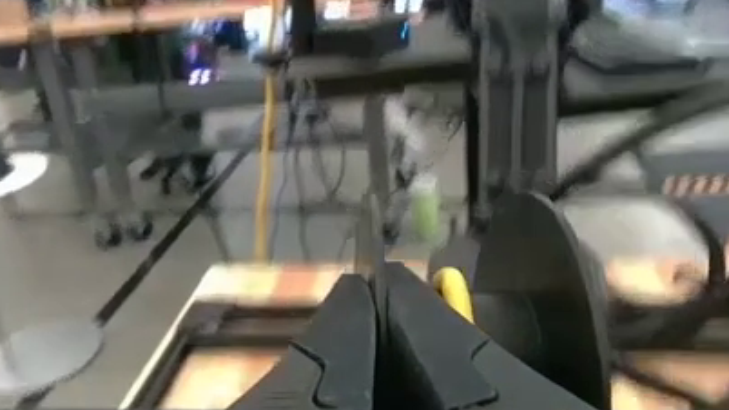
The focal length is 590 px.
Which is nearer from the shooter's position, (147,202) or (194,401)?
(194,401)

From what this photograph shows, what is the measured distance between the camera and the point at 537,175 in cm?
32.4

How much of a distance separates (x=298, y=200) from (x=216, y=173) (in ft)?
2.314

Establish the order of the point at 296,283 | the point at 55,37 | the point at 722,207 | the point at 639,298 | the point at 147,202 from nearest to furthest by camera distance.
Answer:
the point at 639,298, the point at 296,283, the point at 55,37, the point at 722,207, the point at 147,202

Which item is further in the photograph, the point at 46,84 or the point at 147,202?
the point at 147,202

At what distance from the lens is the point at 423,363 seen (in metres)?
0.071

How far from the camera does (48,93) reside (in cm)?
229.3

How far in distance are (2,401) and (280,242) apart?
116.3 cm

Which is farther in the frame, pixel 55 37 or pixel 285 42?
pixel 55 37

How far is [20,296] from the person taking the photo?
7.392 ft

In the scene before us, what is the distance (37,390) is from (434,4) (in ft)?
5.154

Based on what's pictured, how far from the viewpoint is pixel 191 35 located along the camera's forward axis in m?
2.487

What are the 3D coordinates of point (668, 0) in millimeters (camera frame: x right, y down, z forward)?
(2542, -1718, 5058)

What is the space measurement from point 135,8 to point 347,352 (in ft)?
7.855

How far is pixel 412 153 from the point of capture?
2686 mm

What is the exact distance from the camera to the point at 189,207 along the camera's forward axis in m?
2.916

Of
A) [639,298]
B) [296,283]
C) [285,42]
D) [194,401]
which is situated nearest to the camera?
[194,401]

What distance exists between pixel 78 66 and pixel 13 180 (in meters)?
0.886

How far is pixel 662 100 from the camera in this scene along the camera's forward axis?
90.2cm

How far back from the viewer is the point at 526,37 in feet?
1.065

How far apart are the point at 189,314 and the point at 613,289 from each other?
49.6 cm

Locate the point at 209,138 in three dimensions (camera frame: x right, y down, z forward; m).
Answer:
(-0.699, -0.298, 2.591)

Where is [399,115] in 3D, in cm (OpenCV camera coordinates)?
(14.4, -37.9, 248.5)
